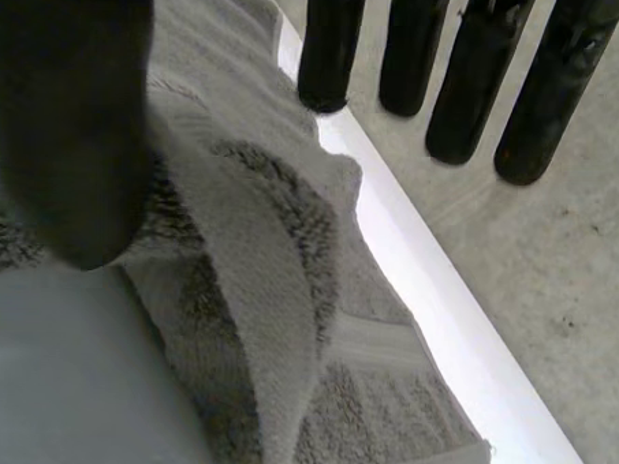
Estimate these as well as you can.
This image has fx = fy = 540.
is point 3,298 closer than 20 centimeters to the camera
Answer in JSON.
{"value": true}
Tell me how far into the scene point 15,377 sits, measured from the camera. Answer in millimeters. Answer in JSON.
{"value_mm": 141}
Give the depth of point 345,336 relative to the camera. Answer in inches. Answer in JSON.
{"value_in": 11.3}
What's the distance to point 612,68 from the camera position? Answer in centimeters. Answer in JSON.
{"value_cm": 63.9}
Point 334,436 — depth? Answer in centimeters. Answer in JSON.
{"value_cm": 22.2}
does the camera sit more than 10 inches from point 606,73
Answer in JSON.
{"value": true}
